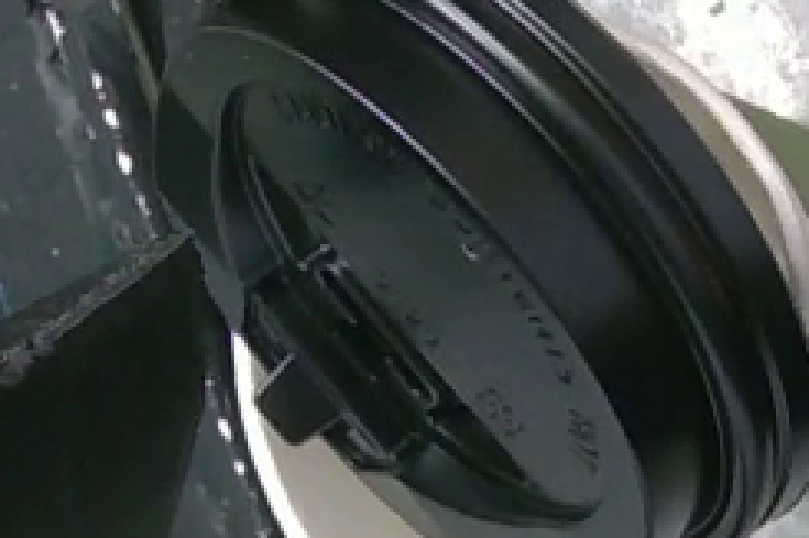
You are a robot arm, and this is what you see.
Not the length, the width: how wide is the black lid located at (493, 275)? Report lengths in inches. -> Somewhere near 3.1 inches.
